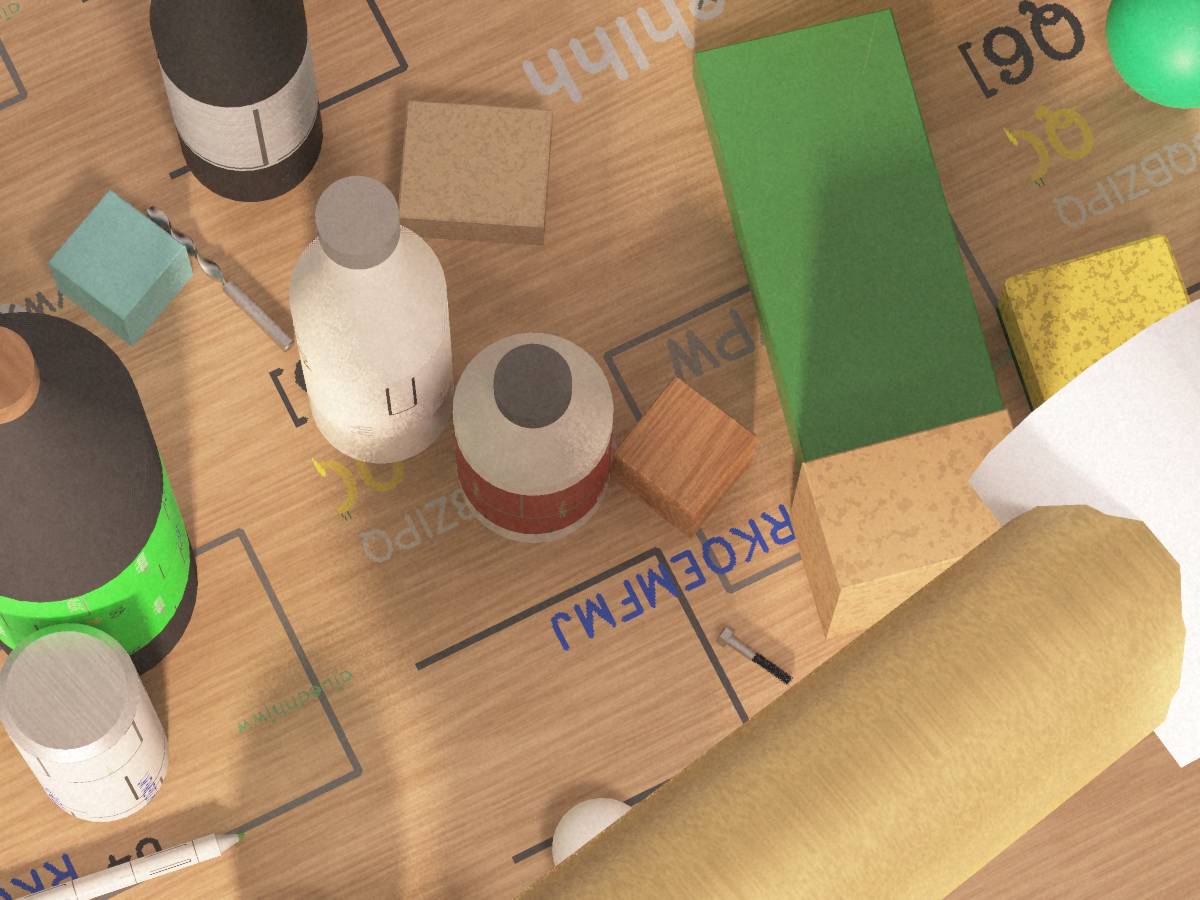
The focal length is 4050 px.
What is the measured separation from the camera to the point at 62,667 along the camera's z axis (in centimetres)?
150.6

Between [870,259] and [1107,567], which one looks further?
[870,259]

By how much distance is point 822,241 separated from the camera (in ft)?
5.461

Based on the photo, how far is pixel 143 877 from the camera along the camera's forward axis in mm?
1613

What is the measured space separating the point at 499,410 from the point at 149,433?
6.30 inches

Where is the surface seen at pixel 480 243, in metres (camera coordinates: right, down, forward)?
(-0.050, -0.086, 1.692)

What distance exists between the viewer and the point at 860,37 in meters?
1.688

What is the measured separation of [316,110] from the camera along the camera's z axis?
1.662 meters

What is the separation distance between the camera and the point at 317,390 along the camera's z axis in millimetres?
1597

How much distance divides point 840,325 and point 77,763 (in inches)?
14.53

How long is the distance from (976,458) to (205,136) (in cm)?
33.4

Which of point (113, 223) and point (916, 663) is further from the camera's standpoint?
point (113, 223)

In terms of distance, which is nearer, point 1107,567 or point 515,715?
point 1107,567

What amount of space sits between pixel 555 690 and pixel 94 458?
30.1 centimetres

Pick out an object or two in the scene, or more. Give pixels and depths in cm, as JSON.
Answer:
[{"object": "bolt", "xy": [752, 654], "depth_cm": 164.1}]

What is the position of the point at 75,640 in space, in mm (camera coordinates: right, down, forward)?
(-195, 71, 1509)

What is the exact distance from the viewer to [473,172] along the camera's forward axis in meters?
1.673

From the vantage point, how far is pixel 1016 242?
5.563 ft
